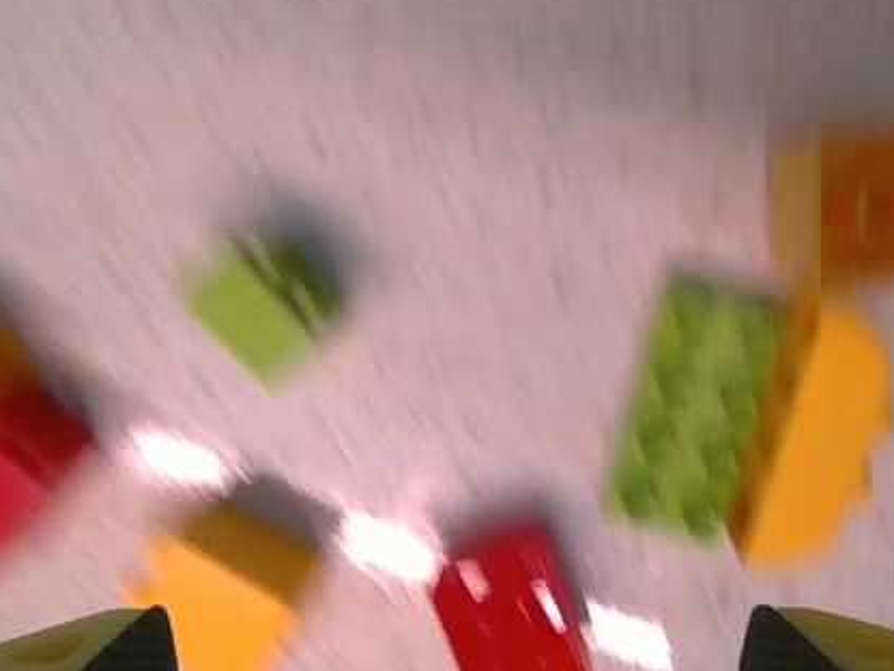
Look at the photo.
**Question:** Working up from the photo's lower edge, would the light green lego seen at (x=712, y=345) be met later than the red cube seen at (x=501, y=596)?
**Answer:** yes

**Question:** Scanning the photo from top to bottom, which of the light green lego seen at (x=712, y=345) or the red cube seen at (x=501, y=596) would you reach last?
**Answer:** the red cube

**Question:** When the red cube seen at (x=501, y=596) is pulled away from the light green lego seen at (x=712, y=345), which side of the red cube seen at (x=501, y=596) goes last, right or left?
**Answer:** right

**Question:** If this image were spun half a turn, would the gripper appear left of the light green lego seen at (x=712, y=345)?
**Answer:** no

